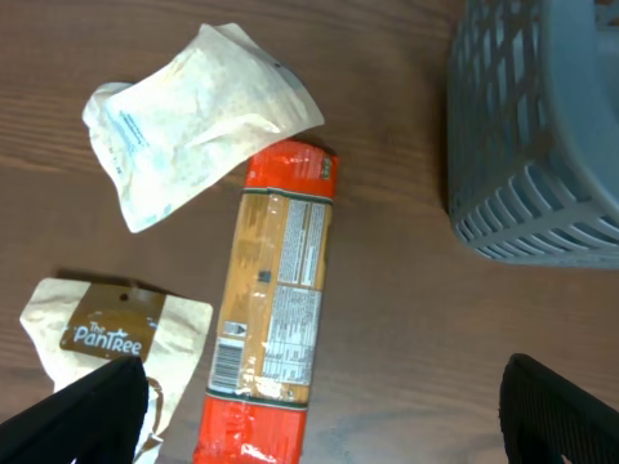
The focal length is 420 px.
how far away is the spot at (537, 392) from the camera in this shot 3 inches
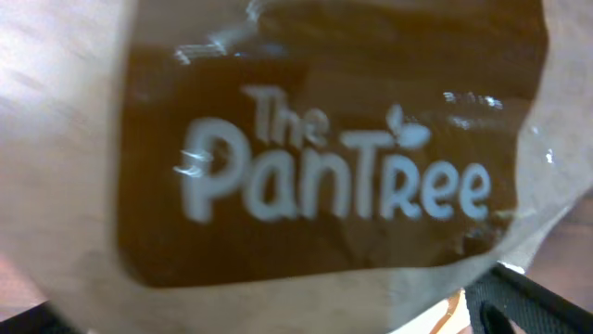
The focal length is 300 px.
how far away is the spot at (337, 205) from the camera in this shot 2 inches
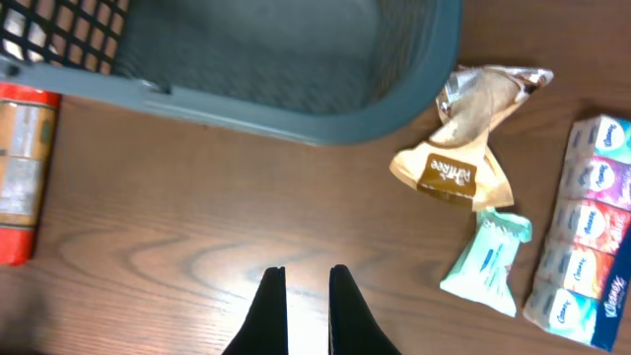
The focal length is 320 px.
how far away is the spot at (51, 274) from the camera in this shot 19 inches
